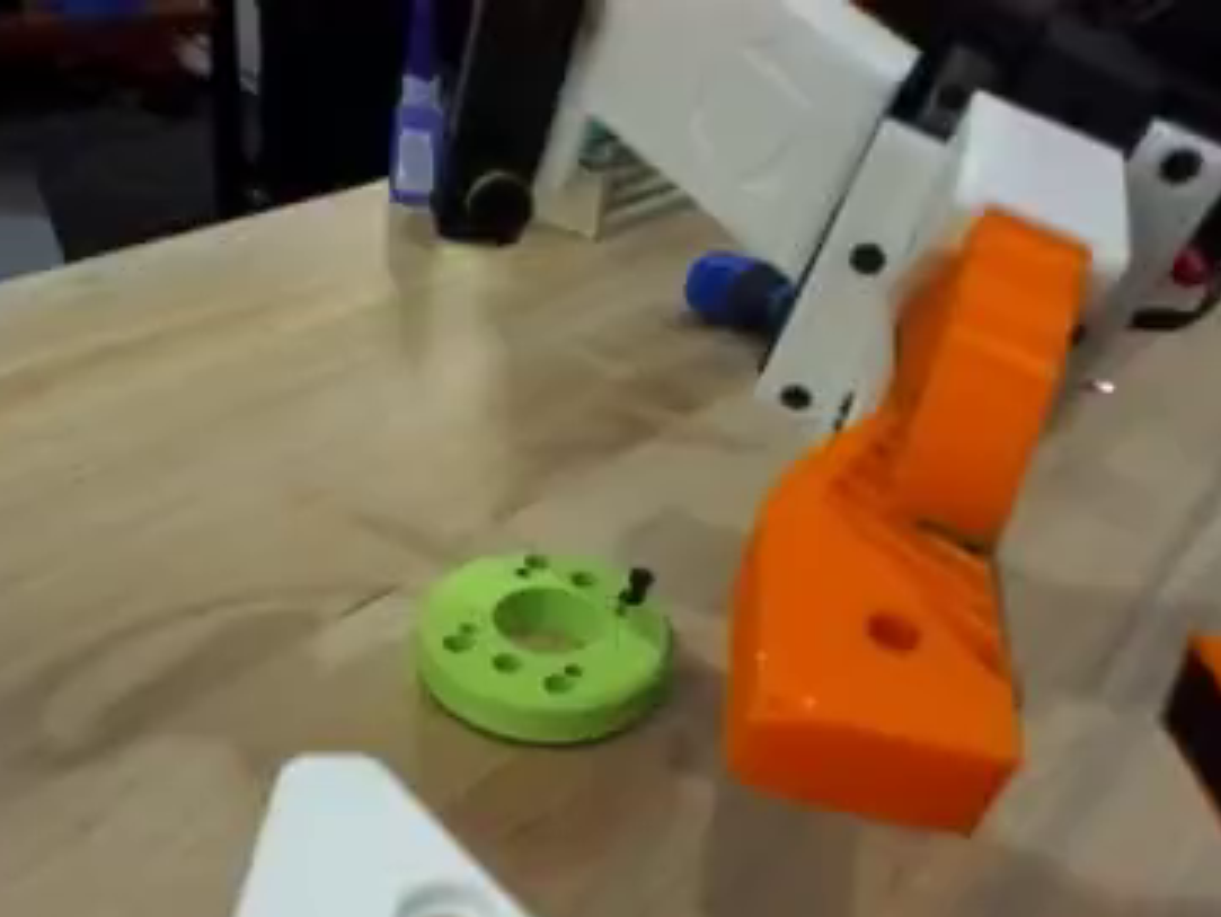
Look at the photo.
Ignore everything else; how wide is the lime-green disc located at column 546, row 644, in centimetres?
8.6 centimetres.

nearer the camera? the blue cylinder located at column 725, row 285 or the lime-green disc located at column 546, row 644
The lime-green disc.

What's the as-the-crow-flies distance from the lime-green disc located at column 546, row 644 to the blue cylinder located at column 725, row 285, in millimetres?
311 millimetres.

